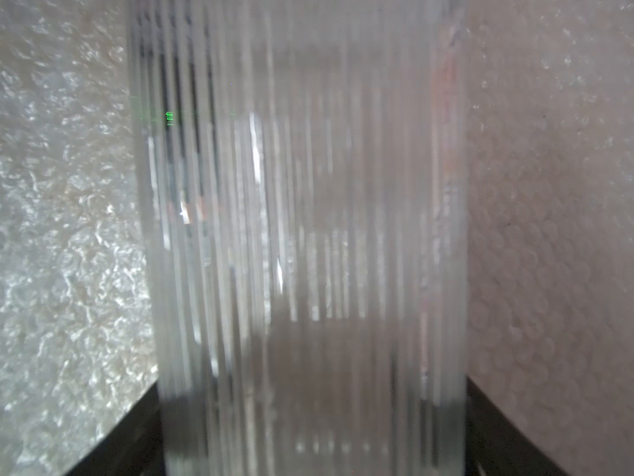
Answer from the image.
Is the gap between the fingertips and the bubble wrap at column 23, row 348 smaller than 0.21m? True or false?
true

